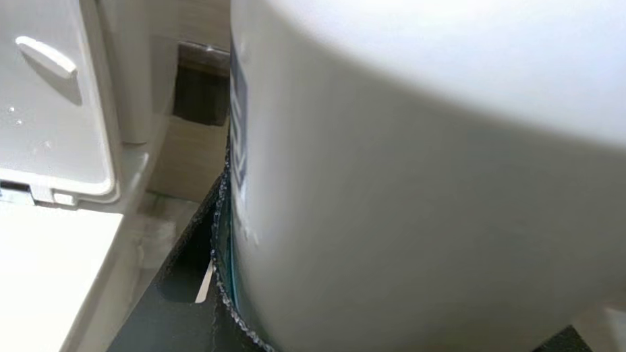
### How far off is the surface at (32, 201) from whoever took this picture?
44.5 cm or so.

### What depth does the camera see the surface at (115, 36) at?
It's about 37.7 cm away.

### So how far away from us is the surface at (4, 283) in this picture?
The surface at (4, 283) sits about 40.7 cm away.

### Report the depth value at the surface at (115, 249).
Depth: 46.9 cm.

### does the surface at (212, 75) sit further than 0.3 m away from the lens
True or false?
true

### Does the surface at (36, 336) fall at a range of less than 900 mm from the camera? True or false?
true

